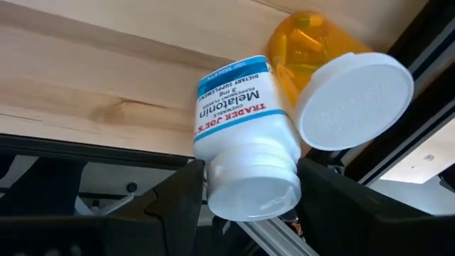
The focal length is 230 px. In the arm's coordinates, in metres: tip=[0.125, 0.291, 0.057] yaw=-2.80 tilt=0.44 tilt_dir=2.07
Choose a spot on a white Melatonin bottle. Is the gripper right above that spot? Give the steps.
White Melatonin bottle: pixel (238, 135)
Going straight down, the gripper lands at: (254, 166)
Offset right in the picture ≈ -0.008 m
Offset up in the picture ≈ 0.018 m
Picture right, in the arm's axes = (cos(yaw), sin(yaw)) = (cos(-2.80), sin(-2.80)) = (-0.942, -0.335)
Picture up, in the arm's axes = (-sin(yaw), cos(yaw)) = (0.335, -0.942)
Move = offset right × picture right + offset up × picture up = -0.008 × (-0.942, -0.335) + 0.018 × (0.335, -0.942) = (0.014, -0.014) m
Goal = tip + move = (0.125, 0.291) + (0.014, -0.014) = (0.139, 0.277) m
Length of the move = √(0.014² + (-0.014)²) = 0.01980 m
Lined up (within 0.02 m)? 0.01980 < 0.02, so yes
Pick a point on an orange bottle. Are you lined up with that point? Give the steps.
Orange bottle: pixel (312, 49)
Going straight down, the gripper lands at: (254, 166)
Offset right in the picture ≈ 0.039 m
Offset up in the picture ≈ 0.030 m
Picture right, in the arm's axes = (cos(yaw), sin(yaw)) = (cos(-2.80), sin(-2.80)) = (-0.942, -0.335)
Picture up, in the arm's axes = (-sin(yaw), cos(yaw)) = (0.335, -0.942)
Move = offset right × picture right + offset up × picture up = 0.039 × (-0.942, -0.335) + 0.030 × (0.335, -0.942) = (-0.027, -0.041) m
Goal = tip + move = (0.125, 0.291) + (-0.027, -0.041) = (0.098, 0.250) m
Length of the move = √((-0.027)² + (-0.041)²) = 0.049 m
Lined up (within 0.02 m)? 0.049 ≥ 0.02, so no
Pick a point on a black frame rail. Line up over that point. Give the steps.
Black frame rail: pixel (84, 153)
Going straight down, the gripper lands at: (254, 166)
Offset right in the picture ≈ -0.120 m
Offset up in the picture ≈ -0.048 m (as if seen from straight overhead; perspective puts the point's pixel above the landing spot)
Picture right, in the arm's axes = (cos(yaw), sin(yaw)) = (cos(-2.80), sin(-2.80)) = (-0.942, -0.335)
Picture up, in the arm's axes = (-sin(yaw), cos(yaw)) = (0.335, -0.942)
Move = offset right × picture right + offset up × picture up = -0.120 × (-0.942, -0.335) + (-0.048) × (0.335, -0.942) = (0.097, 0.085) m
Goal = tip + move = (0.125, 0.291) + (0.097, 0.085) = (0.222, 0.376) m
Length of the move = √(0.097² + 0.085²) = 0.129 m
Lined up before moving (within 0.02 m)? 0.129 ≥ 0.02, so no
